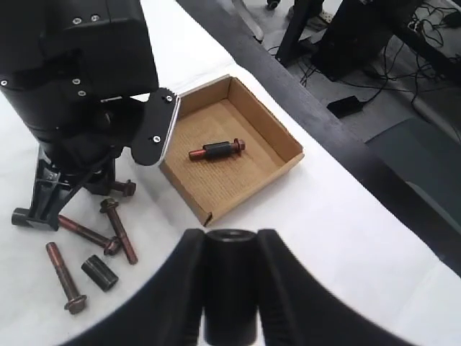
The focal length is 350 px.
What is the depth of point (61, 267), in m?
0.341
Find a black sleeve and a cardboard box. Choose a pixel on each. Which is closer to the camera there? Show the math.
Black sleeve: pixel (99, 272), depth ≈ 34.3 cm
Cardboard box: pixel (266, 122), depth ≈ 47.6 cm
Depths: 34.3 < 47.6
Closer to the camera: black sleeve
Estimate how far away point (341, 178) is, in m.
0.491
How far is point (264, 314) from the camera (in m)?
0.101
